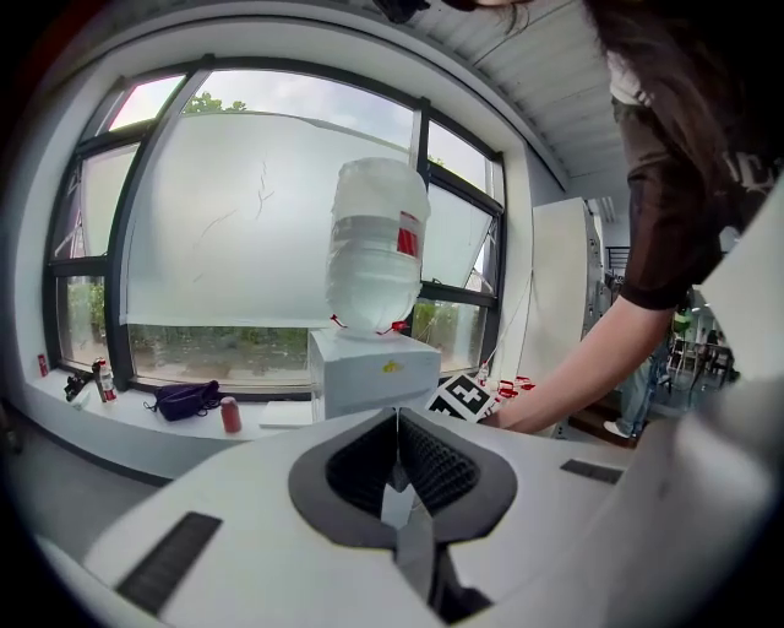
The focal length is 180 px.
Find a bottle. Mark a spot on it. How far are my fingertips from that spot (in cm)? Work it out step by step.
Where the fingertips would meet: pixel (406, 403), depth ≈ 11.0 cm
Bottle: pixel (382, 207), depth ≈ 38.7 cm
Forward = object depth − fingertip depth = 38.7 − 11.0 = 27.7 cm
Right of the fingertips ≈ -3.4 cm
Down from the fingertips ≈ -30.5 cm
Distance = √(forward² + right² + down²) = √(27.7² + (-3.4)² + (-30.5)²) = 41.3 cm
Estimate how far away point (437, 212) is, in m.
1.155
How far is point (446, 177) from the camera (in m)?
1.090
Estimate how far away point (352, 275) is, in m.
0.401
